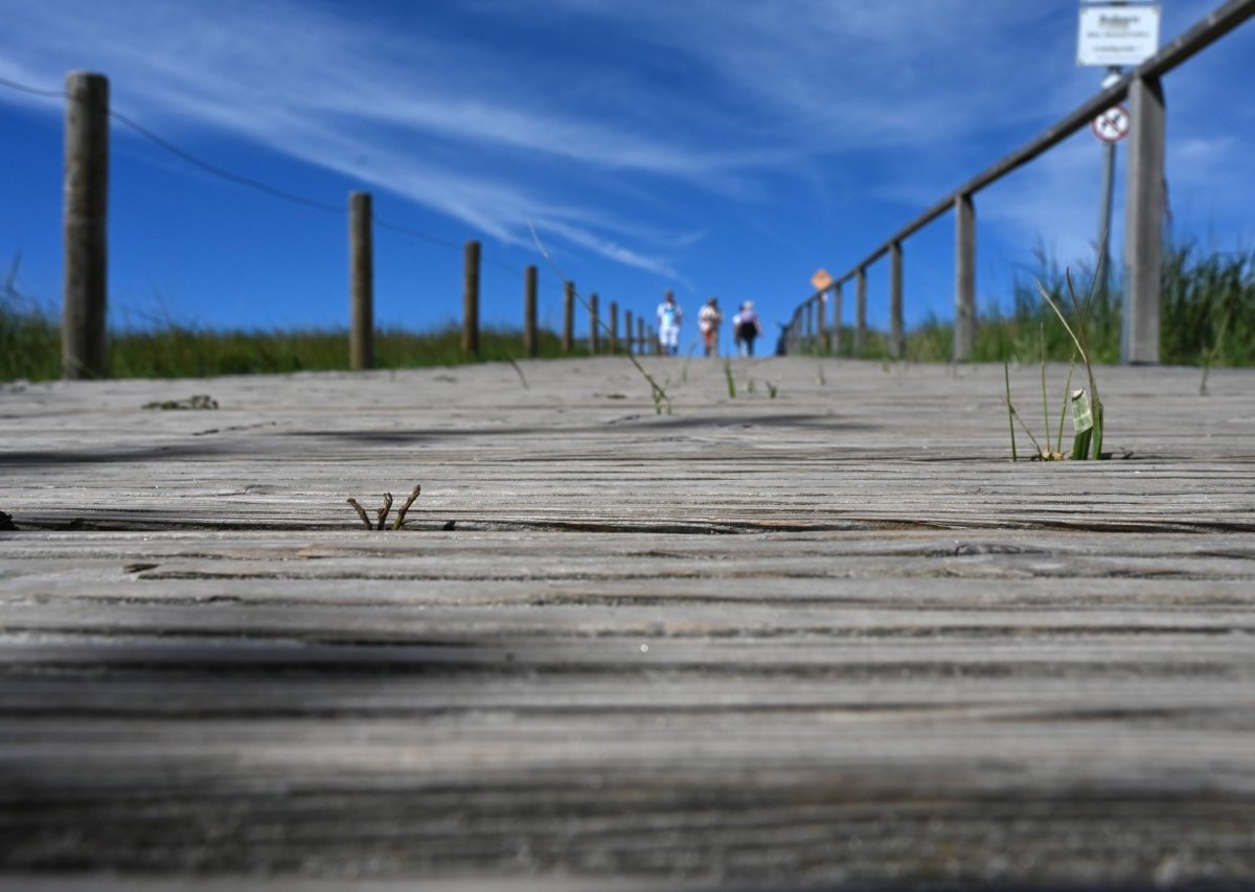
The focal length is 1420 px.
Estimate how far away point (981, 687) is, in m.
1.638
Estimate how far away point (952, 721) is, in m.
1.620
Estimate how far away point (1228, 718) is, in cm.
162.5
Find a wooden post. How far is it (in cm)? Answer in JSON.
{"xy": [84, 227], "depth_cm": 438.7}
